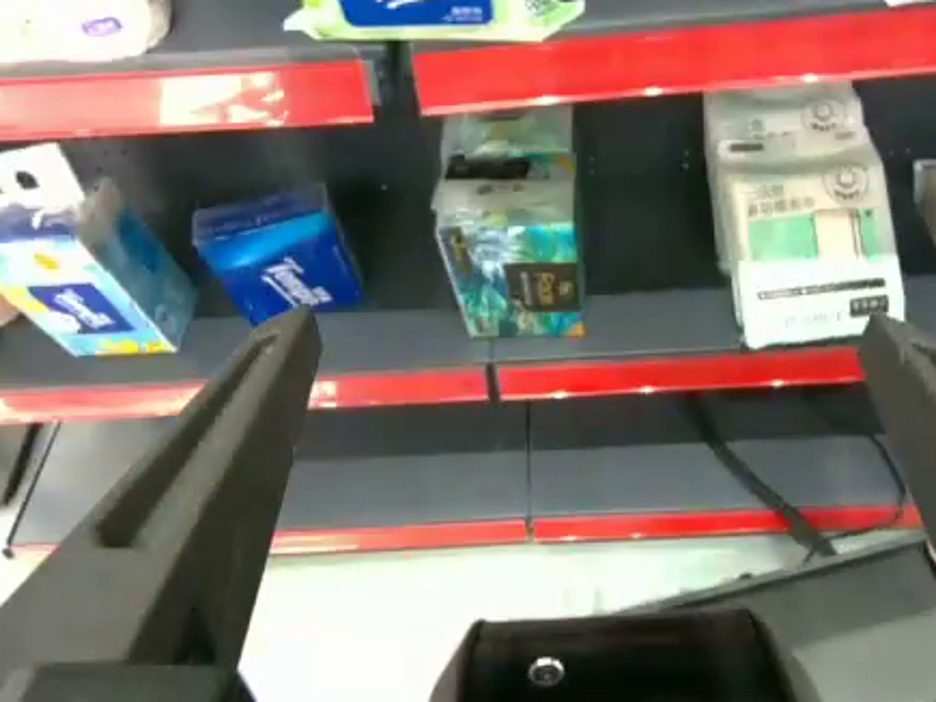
If the teal box @ (76, 261) were picked up and set down at the crinkly blue-and-green wipes pack @ (366, 3), which way would it have moved across the image: left or right? right
In this photo, which way must the small blue box @ (267, 240) travel vertically to reach the crinkly blue-and-green wipes pack @ (366, 3): up or down? up
In the picture, is the teal box @ (76, 261) further left or further right than the small blue box @ (267, 240)? left
If the crinkly blue-and-green wipes pack @ (366, 3) is the reference, is the teal box @ (76, 261) closer to the camera or farther away? farther
Given the crinkly blue-and-green wipes pack @ (366, 3), is the teal box @ (76, 261) down or up from it in the picture? down
Which way, closer to the camera or farther from it, must the small blue box @ (267, 240) be carried to arrive at the crinkly blue-and-green wipes pack @ (366, 3)? closer
Based on the image, is the teal box @ (76, 261) less than 16 in across? (Y/N) Y
